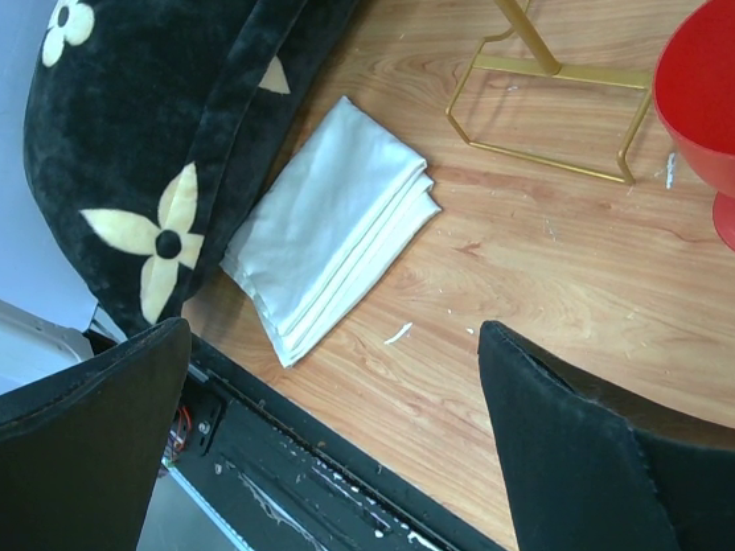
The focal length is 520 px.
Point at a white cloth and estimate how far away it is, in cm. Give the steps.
Pixel: (348, 204)
Endpoints: (256, 307), (400, 142)
Size in pixels = √((400 - 256)² + (307 - 142)²) = 219 px
Real size ≈ 23.2 cm
Depth = focal length · real size / size in pixels = 520 · 23.2 / 219 = 55.1 cm
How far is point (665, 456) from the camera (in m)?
0.062
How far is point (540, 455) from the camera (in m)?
0.102
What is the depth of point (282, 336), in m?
0.529
